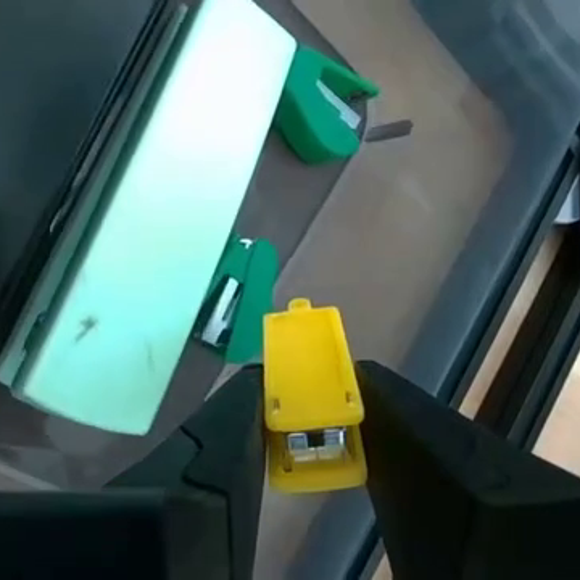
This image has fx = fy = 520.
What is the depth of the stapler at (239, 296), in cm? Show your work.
Physical size ≈ 3.6 cm
Endpoints: (224, 357), (254, 240)
Size in the image = √((254 − 224)² + (357 − 240)²) = 121 px
Distance = focal length × physical size ÷ size in the image = 520 × 3.6 ÷ 121 = 15.5 cm
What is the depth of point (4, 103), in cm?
9.5
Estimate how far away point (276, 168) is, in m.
0.179
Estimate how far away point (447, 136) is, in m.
0.212
